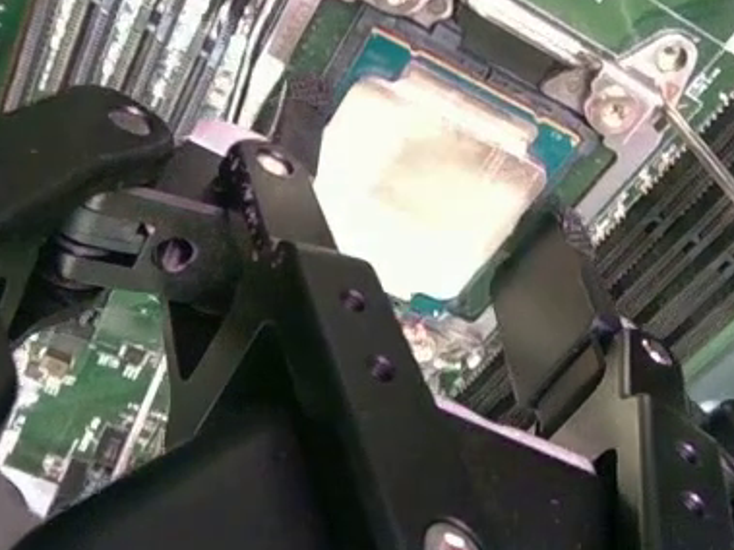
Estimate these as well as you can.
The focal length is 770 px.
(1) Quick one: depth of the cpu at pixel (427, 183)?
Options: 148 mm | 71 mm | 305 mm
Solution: 148 mm
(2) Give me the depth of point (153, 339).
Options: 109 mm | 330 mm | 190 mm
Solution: 190 mm
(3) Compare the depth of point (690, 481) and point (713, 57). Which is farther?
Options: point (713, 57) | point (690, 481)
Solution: point (713, 57)
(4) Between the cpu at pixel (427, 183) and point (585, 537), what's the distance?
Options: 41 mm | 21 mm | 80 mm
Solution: 80 mm
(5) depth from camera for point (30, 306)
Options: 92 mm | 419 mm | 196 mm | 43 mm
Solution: 92 mm
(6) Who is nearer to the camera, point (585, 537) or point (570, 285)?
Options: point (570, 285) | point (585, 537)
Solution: point (585, 537)
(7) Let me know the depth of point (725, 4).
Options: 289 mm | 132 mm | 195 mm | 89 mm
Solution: 132 mm
